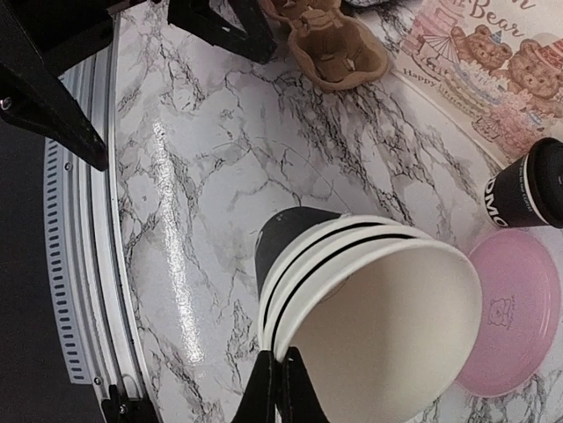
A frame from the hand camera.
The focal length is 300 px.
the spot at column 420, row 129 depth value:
32.7 centimeters.
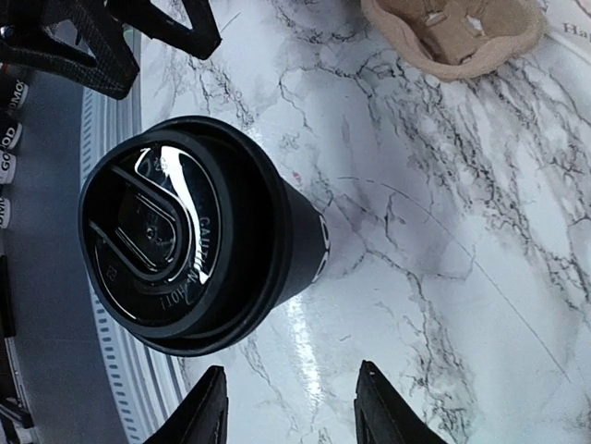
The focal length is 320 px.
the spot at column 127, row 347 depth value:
27.9 centimeters.
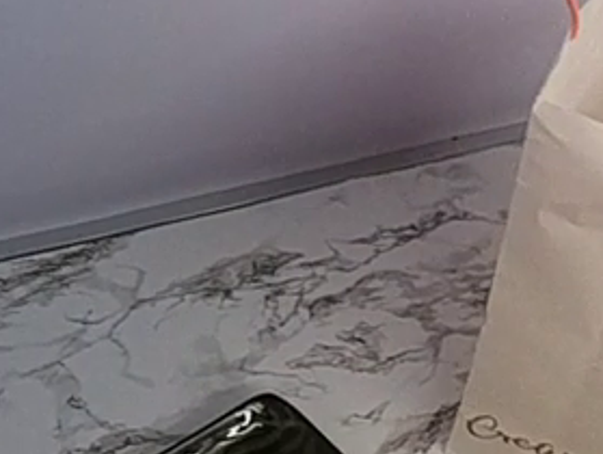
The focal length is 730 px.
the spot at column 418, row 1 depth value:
56.2 centimeters.
